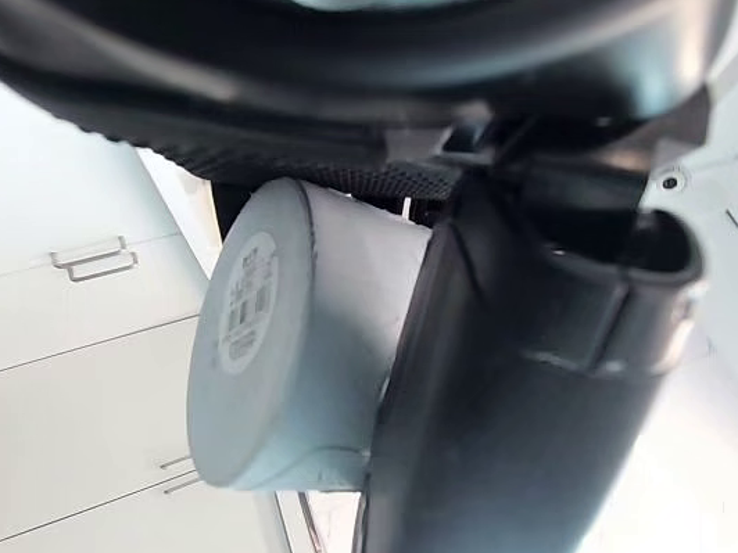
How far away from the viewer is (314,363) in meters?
0.090

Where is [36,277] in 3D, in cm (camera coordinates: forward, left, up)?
(88.6, 68.4, -0.3)

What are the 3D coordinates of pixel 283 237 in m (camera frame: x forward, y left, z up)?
(0.106, 0.021, 0.010)

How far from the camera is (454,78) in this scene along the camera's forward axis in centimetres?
5.1

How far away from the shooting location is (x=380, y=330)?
3.78 inches

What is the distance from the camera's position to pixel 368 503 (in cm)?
8.9

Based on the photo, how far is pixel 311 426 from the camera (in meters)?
0.090

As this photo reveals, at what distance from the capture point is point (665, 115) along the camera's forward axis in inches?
2.22

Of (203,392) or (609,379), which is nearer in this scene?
(609,379)

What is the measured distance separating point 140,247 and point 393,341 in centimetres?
93.4

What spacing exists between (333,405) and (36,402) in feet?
4.572

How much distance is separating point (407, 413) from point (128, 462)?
1.261 metres

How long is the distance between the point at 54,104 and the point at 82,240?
924 millimetres

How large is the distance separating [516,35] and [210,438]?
11.6cm

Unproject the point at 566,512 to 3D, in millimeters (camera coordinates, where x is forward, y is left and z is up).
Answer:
(71, -34, -41)

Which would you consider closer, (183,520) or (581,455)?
(581,455)

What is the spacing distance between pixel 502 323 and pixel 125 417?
1.305 m

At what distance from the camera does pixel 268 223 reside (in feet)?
0.376

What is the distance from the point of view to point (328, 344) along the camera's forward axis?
0.299 ft

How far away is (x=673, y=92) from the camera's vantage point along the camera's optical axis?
2.13 inches

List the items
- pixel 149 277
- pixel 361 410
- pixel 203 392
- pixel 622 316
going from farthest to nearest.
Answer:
pixel 149 277 → pixel 203 392 → pixel 361 410 → pixel 622 316

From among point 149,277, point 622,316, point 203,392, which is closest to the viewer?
point 622,316

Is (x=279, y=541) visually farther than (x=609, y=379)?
Yes
